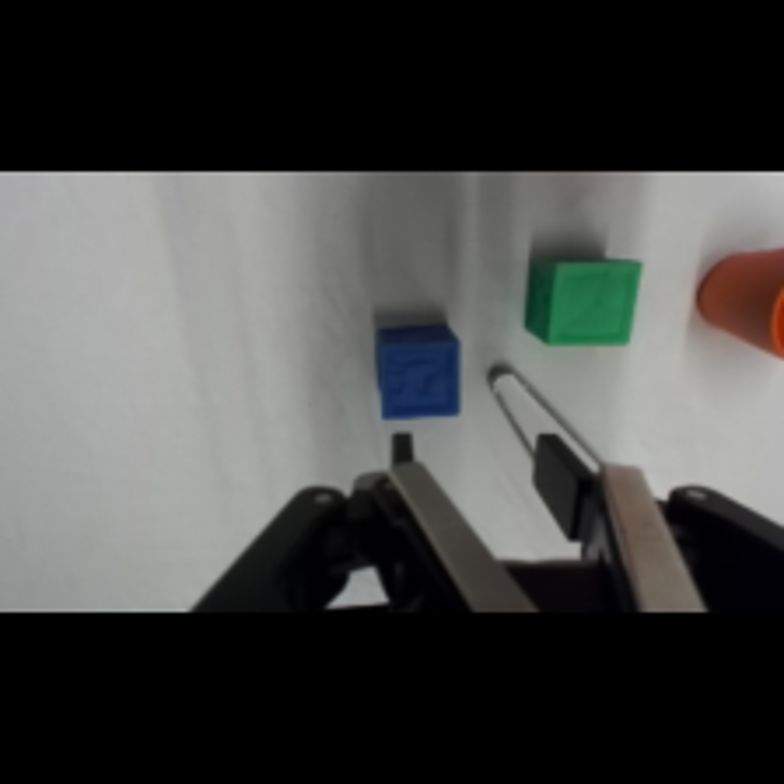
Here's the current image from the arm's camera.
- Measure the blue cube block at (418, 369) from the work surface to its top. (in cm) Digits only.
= 5.1
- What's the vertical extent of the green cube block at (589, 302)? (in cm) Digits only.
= 5.2
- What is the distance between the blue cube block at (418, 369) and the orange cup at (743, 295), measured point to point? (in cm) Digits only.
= 21.9
